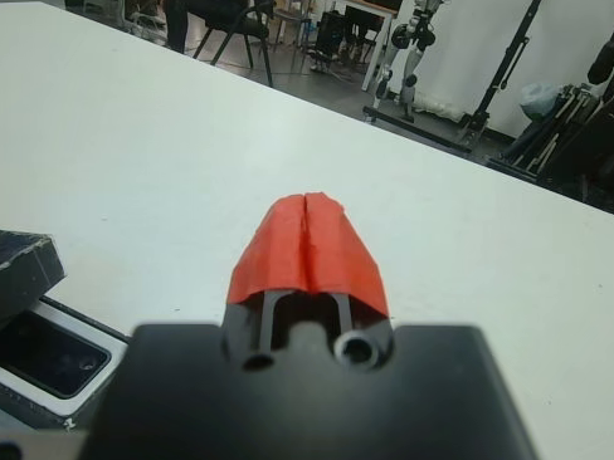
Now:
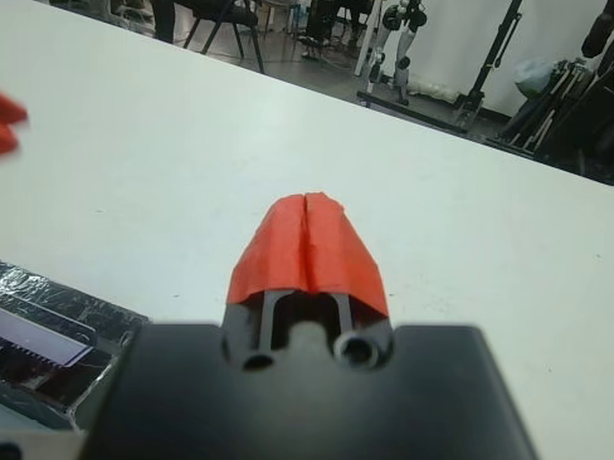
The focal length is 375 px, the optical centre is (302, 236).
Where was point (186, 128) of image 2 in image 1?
[195, 139]
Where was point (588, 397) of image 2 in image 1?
[586, 430]
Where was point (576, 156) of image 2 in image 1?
[580, 180]
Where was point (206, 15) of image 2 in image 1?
[218, 26]
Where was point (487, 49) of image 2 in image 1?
[494, 71]
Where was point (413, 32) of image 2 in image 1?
[421, 51]
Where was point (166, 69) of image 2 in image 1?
[177, 79]
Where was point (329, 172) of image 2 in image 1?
[334, 189]
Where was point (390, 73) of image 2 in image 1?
[397, 90]
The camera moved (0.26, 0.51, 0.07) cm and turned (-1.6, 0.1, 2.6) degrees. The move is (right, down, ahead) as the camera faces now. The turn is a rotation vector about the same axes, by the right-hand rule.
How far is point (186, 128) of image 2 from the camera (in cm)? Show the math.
In image 1: (195, 139)
Lens distortion: small
Corrected for the turn = (195, 139) rotated by (1.6, -0.1, -2.6) degrees = (189, 133)
Disparity in y = 133 - 128 = 5 px, too small to triangulate
Estimated depth ~ 43.5 cm
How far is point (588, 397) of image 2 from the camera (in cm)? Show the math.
In image 1: (586, 430)
Lens distortion: small
Corrected for the turn = (586, 430) rotated by (1.6, -0.1, -2.6) degrees = (589, 404)
Disparity in y = 404 - 397 = 7 px, too small to triangulate
Estimated depth ~ 24.1 cm
